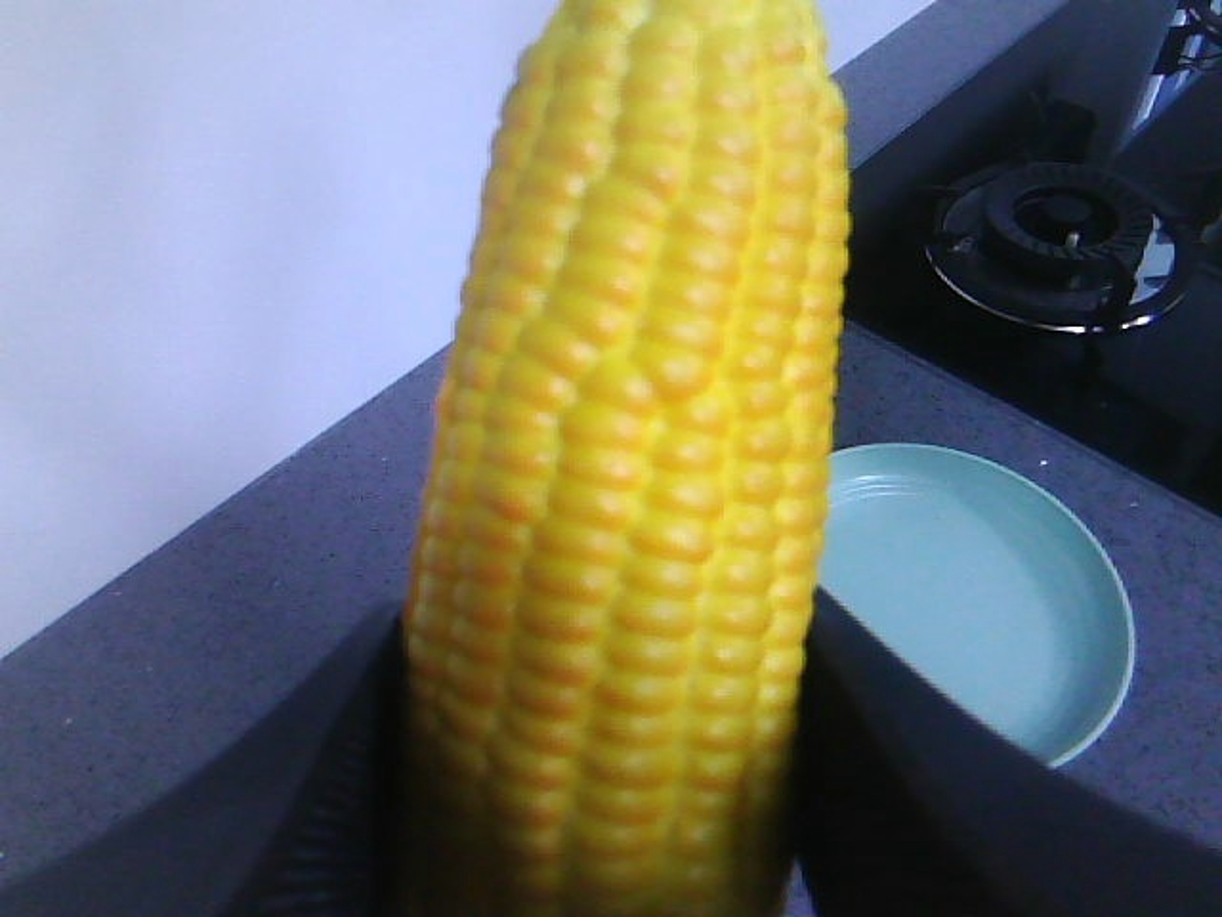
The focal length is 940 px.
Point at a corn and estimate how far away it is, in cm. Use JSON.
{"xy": [608, 612], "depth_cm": 9.1}
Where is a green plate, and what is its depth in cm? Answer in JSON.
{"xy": [961, 562], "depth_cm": 52.3}
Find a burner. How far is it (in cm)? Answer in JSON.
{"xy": [1054, 247], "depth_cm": 64.7}
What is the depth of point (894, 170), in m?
0.76
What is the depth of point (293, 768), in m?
0.08
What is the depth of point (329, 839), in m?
0.08
